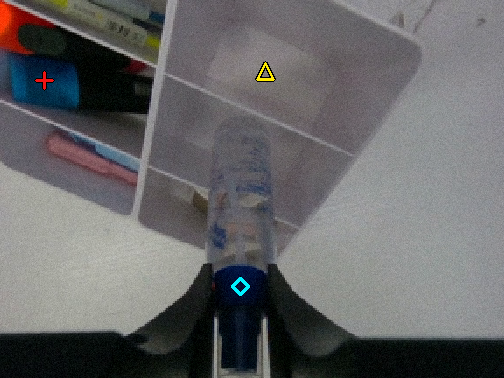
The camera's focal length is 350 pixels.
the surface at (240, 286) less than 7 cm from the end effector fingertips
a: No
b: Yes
b: Yes
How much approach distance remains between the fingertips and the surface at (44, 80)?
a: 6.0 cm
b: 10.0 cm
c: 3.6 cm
b: 10.0 cm
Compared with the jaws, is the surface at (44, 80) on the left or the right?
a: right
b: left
b: left
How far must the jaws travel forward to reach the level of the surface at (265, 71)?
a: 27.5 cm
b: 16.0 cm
b: 16.0 cm
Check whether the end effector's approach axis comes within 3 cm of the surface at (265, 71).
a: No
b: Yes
b: Yes
